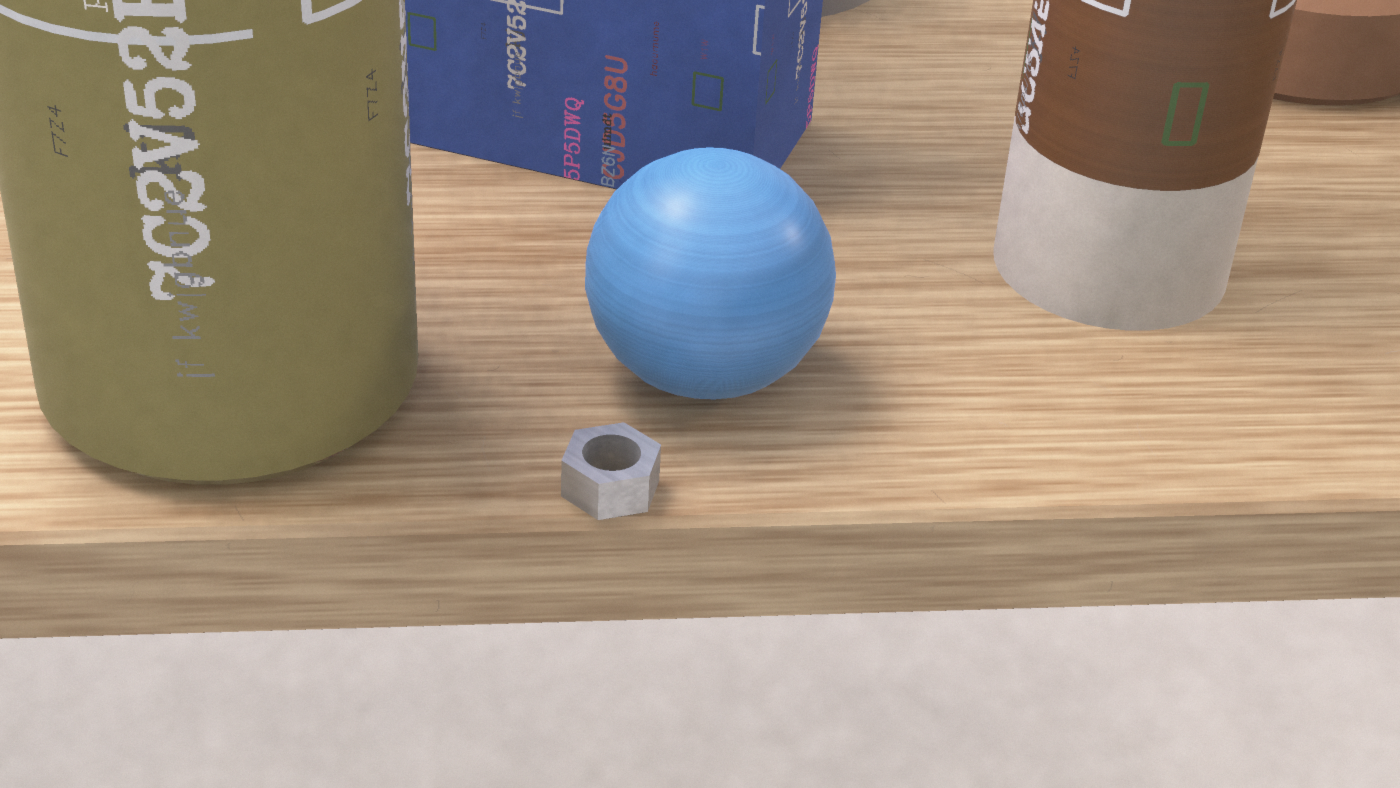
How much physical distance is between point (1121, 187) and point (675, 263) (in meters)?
0.116

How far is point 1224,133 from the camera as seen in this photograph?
1.548ft

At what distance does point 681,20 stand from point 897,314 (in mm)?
91

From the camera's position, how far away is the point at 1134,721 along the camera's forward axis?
163.7cm

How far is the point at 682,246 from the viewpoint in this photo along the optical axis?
43.2 cm

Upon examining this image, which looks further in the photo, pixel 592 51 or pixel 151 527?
pixel 592 51

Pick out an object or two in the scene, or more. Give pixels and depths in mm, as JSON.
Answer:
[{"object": "ball", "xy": [710, 273], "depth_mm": 431}]

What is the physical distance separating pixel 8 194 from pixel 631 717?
1245 mm

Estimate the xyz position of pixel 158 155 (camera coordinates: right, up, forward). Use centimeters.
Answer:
(-10.1, 4.5, 38.0)

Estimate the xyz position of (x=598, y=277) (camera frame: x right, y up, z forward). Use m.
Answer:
(-0.022, 0.026, 0.446)

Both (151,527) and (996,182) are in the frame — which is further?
(996,182)

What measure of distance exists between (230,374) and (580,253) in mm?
127

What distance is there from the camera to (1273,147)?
0.581 m

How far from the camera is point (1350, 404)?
1.576 ft

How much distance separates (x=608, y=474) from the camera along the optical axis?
42.8 cm

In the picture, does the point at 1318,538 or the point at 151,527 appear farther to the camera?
the point at 1318,538

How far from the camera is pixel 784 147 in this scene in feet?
1.816

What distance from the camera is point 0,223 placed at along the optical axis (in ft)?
1.686
